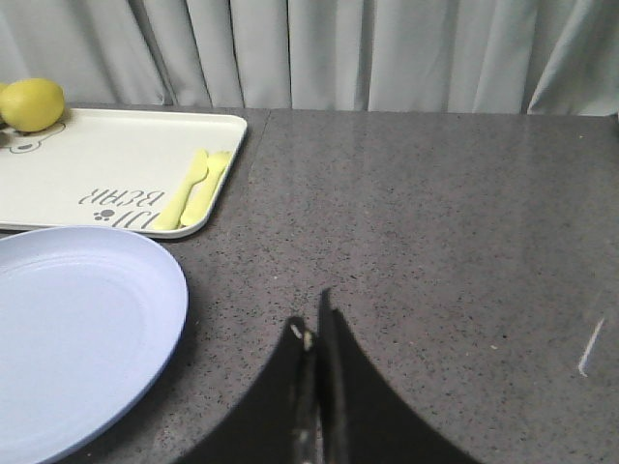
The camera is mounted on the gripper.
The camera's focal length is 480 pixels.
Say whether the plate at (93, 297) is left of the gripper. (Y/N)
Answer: Y
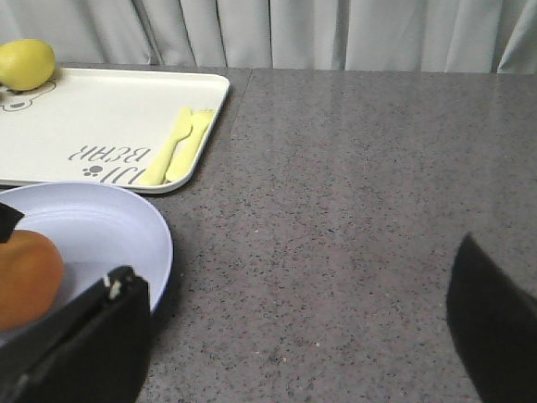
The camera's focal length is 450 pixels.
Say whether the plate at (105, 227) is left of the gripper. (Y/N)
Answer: Y
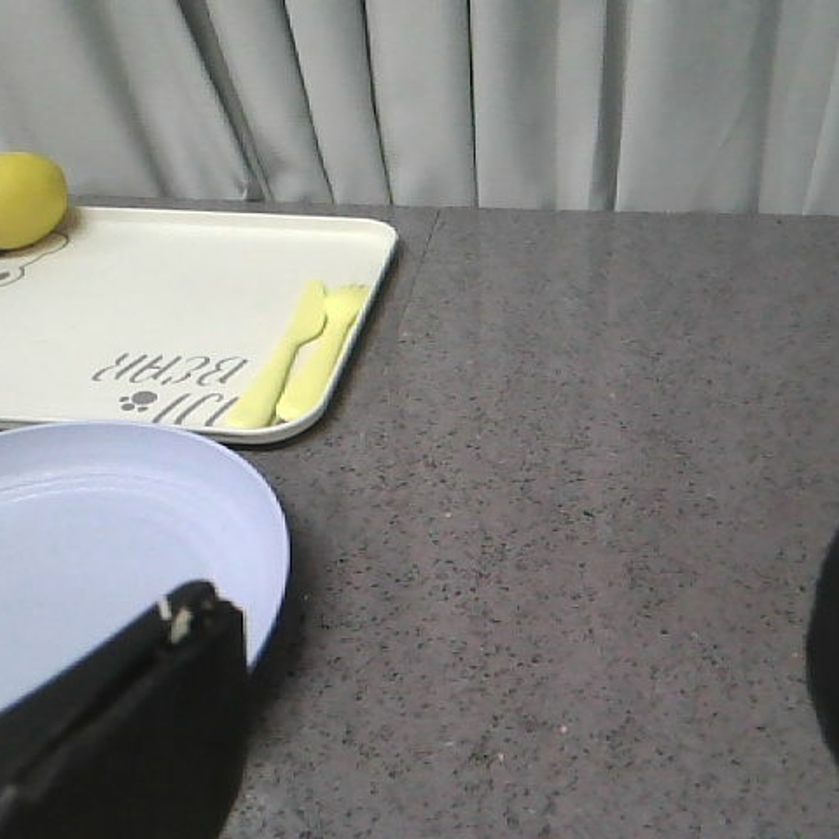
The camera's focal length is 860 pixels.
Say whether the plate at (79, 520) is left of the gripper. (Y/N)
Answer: Y
